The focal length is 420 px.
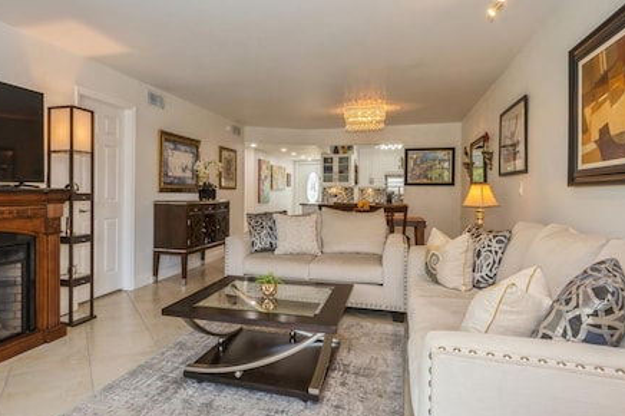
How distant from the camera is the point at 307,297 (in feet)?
9.53

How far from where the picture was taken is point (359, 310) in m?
4.18

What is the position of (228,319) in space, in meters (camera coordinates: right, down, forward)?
(-0.48, 0.61, 2.34)

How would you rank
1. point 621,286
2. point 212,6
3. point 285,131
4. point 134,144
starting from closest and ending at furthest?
1. point 621,286
2. point 212,6
3. point 134,144
4. point 285,131

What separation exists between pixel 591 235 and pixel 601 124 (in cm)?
63

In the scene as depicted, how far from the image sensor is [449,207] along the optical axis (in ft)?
26.9

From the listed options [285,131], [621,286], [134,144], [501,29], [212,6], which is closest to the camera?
[621,286]

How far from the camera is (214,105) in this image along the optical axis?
19.7ft

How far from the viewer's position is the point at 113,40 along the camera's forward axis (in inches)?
129

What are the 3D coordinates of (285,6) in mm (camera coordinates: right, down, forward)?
(-187, -1358, 2755)

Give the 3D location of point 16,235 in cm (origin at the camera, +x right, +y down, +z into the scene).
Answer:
(-209, 20, 274)

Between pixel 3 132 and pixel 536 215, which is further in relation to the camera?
pixel 536 215

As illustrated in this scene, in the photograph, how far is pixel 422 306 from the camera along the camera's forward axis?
266 cm

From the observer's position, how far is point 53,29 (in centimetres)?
300

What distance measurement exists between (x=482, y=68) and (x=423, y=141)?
145 inches

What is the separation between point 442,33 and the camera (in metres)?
3.41

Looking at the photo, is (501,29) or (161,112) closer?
(501,29)

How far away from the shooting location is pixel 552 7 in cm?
304

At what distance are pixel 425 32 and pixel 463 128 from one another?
4.70 meters

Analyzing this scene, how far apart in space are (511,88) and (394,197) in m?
4.42

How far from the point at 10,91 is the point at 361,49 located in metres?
2.83

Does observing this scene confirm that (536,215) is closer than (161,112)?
Yes

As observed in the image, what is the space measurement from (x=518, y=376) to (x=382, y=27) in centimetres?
261
